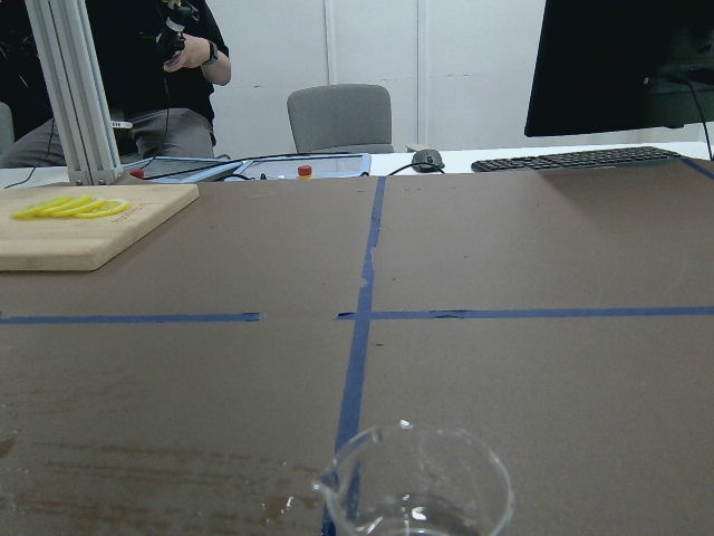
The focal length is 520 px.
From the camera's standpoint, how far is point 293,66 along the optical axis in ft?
8.14

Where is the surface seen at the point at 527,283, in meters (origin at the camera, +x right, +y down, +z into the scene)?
(0.126, 0.013, 0.385)

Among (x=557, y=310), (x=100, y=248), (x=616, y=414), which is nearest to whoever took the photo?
(x=616, y=414)

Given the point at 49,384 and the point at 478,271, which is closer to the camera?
the point at 49,384

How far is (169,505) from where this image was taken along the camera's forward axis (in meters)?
0.21

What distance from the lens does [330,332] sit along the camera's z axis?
333mm

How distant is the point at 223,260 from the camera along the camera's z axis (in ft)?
1.50

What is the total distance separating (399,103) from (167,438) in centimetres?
246.7

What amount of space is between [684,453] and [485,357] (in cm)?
10.5

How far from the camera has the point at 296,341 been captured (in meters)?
0.33

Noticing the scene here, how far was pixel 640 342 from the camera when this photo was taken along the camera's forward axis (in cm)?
30.5

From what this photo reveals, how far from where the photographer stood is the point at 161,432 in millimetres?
252

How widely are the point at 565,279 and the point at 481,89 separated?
2.32 m

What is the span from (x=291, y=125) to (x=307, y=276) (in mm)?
1801

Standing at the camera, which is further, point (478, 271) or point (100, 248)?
point (100, 248)

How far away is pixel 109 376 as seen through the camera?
298 millimetres

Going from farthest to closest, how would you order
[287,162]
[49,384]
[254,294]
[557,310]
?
[287,162], [254,294], [557,310], [49,384]

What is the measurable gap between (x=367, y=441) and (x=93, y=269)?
0.32 meters

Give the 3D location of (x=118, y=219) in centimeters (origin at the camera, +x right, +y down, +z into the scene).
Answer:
(-24.5, -4.8, 52.8)

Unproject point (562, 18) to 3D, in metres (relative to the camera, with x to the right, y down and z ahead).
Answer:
(0.268, -0.325, 0.676)

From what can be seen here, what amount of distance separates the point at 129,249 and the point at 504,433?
396 millimetres

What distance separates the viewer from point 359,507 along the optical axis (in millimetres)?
205

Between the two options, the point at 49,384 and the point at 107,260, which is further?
the point at 107,260
